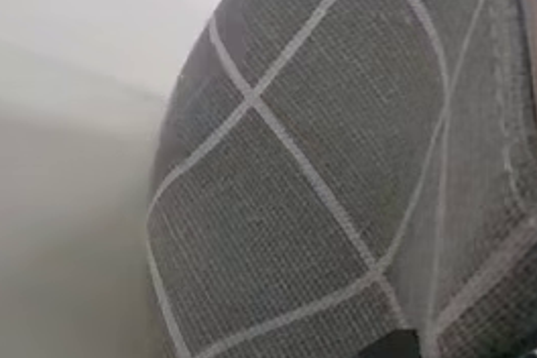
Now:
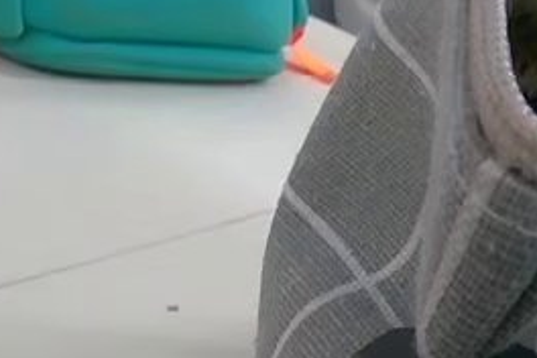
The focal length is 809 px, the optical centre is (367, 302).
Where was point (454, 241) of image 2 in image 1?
moved
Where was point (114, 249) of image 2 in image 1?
out of view
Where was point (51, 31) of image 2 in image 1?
out of view
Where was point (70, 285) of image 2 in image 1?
out of view
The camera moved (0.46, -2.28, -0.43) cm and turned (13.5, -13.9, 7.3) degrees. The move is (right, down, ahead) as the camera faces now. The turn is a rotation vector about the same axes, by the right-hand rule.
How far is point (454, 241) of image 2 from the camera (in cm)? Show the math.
In image 1: it moved, so can't triangulate
Depth by eye ≈ 6.9 cm
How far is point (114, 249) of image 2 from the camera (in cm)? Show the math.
In image 1: out of view, so can't triangulate
Depth by eye ≈ 32.8 cm
